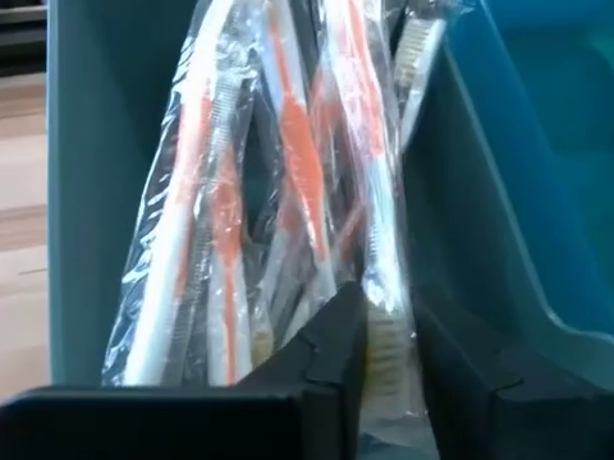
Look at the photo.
extra camera distance the grey bin @ <88, 192> compared to the wrapped toothbrush @ <380, 335>: 0.040 meters.
more remote of the spot at <379, 360> and the spot at <270, 30>: The spot at <270, 30>.
the spot at <133, 86> z distance from camera: 0.175 meters.
measured distance the spot at <270, 30> to the spot at <452, 354>: 0.112 meters.
greater camera distance (the spot at <224, 415>, the spot at <163, 187>): The spot at <163, 187>.
